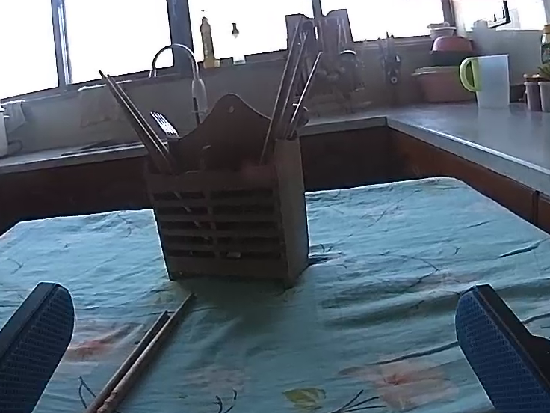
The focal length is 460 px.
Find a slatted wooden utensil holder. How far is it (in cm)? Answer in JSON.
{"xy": [220, 224], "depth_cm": 44.1}
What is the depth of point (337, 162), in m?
1.45
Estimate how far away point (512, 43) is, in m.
1.49
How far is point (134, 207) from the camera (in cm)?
151.6
